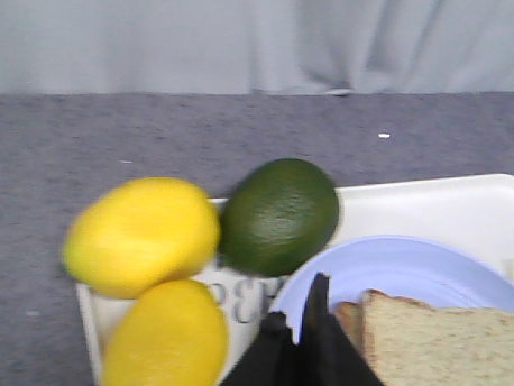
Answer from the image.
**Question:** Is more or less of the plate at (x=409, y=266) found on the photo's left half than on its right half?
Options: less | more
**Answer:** less

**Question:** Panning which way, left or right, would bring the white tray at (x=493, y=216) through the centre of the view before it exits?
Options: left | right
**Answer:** right

